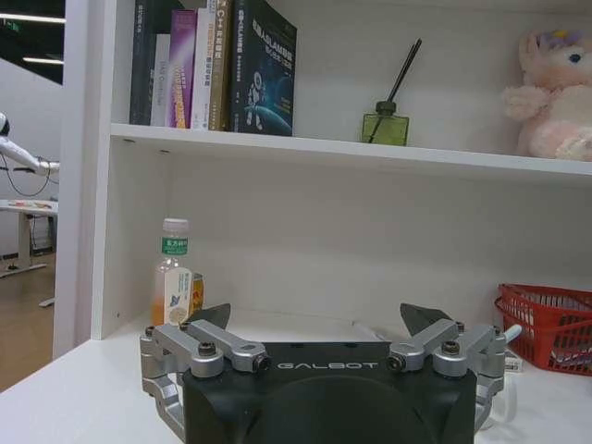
### hey which is further back, point <524, 97> or point <317, 145>
Answer in a sentence.
Point <524, 97> is further.

### Guess how far the small drink bottle at <173, 278> is from the lens. (in cm) Tell me briefly.
Maybe 57.0 cm.

### How far does the camera sit from the red basket at <548, 326>, in cm? Tell me briefly.
Estimated at 59.6 cm.

### Please report the distance between the lens and point <474, 18>. (in cm) Tell me briefly.
Around 71.8 cm.

### Give me the range from the camera to point <452, 212>. (in cm) Tell me briefly.
75.2 cm or so.

### Looking at this photo, what's the depth of point <573, 388>, in cm? Answer in a sentence.
It's about 55.9 cm away.

### what is distance between the red basket at <548, 326> and point <474, 18>
(in cm) Tell me briefly.
Roughly 59.4 cm.

### How much distance separates the camera from point <357, 239>, in cm? Tell me briefly.
About 76.9 cm.

